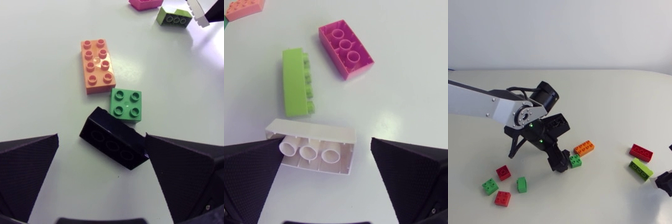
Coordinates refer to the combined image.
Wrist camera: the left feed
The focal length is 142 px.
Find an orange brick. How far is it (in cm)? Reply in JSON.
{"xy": [97, 65], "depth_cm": 15.2}
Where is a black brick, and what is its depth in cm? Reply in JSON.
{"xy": [113, 146], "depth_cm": 12.0}
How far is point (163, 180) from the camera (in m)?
0.076
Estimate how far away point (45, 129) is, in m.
0.145
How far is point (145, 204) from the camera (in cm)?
12.3
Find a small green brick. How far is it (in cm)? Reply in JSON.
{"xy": [126, 103], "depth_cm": 13.8}
